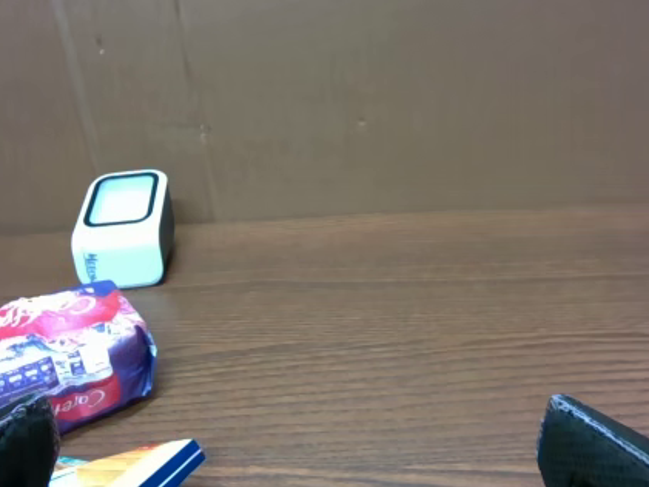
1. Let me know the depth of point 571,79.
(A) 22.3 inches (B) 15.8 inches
A
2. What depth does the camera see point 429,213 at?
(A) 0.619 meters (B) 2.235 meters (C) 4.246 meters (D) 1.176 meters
A
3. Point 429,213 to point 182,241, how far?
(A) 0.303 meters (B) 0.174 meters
A
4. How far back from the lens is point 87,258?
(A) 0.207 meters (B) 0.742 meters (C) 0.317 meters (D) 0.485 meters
D
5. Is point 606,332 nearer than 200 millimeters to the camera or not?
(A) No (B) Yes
A
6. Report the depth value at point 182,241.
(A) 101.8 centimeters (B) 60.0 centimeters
B
